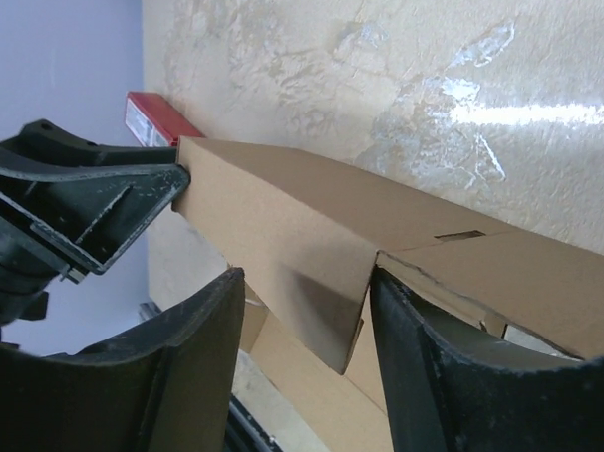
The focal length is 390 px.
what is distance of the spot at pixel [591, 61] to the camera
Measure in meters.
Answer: Its depth is about 0.145 m.
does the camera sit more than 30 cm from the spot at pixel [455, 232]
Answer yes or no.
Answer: No
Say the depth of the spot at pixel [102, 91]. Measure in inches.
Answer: Estimated at 24.1 in.
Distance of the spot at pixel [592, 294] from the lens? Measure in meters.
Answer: Depth: 0.113 m.
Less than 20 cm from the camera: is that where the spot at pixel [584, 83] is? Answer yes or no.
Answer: Yes
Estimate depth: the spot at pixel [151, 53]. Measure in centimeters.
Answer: Somewhere near 56.8 cm.
